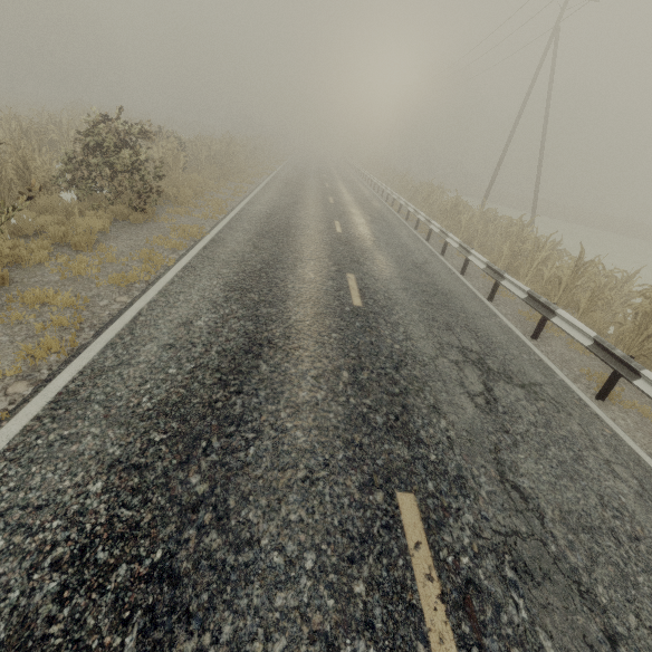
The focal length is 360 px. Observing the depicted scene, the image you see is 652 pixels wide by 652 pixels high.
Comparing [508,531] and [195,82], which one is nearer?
[508,531]

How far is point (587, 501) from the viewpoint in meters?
3.77

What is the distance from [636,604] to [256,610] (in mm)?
3017

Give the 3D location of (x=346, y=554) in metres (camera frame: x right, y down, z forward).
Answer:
(0.16, 1.74, 2.76)

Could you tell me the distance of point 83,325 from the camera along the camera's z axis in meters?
5.05

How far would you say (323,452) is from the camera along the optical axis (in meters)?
3.58

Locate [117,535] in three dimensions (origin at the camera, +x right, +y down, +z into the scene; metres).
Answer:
(-1.50, 1.51, 2.60)

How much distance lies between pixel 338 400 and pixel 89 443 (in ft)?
8.34

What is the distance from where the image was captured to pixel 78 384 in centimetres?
387

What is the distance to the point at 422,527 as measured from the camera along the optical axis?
3074 millimetres

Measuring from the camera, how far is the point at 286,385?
439cm

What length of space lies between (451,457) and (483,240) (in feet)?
46.6

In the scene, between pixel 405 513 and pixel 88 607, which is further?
pixel 405 513

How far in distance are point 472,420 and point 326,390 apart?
1886 millimetres

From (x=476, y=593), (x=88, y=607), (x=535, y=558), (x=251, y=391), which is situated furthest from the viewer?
(x=251, y=391)

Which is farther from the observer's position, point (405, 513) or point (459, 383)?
point (459, 383)

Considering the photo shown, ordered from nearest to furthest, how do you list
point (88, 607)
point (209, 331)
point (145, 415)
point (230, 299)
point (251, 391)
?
point (88, 607)
point (145, 415)
point (251, 391)
point (209, 331)
point (230, 299)

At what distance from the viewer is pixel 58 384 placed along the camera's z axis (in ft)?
12.6

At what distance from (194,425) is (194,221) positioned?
8742 millimetres

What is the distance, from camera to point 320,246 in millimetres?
10135

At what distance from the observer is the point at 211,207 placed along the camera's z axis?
12694 millimetres

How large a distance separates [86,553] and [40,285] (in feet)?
16.5

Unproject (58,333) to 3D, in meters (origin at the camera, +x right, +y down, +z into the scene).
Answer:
(-3.62, 0.09, 4.84)
